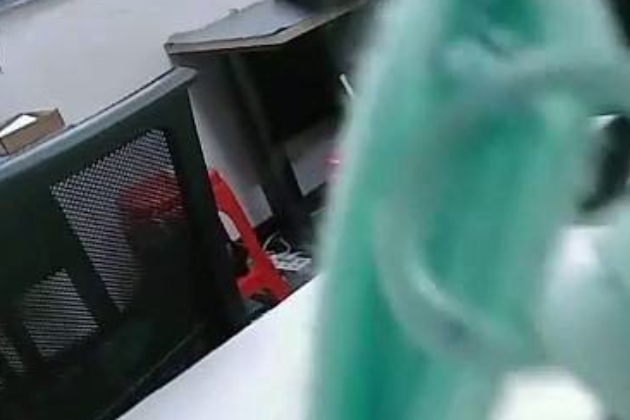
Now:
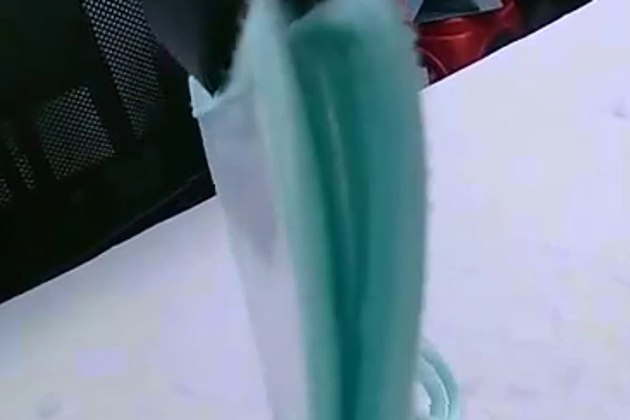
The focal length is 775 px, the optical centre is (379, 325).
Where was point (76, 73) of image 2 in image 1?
[56, 265]
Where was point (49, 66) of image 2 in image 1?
[31, 263]
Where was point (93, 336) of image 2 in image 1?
out of view
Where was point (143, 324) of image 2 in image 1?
out of view
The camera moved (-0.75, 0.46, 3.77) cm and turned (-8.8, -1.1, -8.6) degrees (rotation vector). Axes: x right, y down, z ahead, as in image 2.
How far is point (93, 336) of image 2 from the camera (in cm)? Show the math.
In image 1: out of view, so can't triangulate
Estimated depth ≈ 44.4 cm
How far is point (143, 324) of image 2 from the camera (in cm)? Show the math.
In image 1: out of view, so can't triangulate
Estimated depth ≈ 44.5 cm
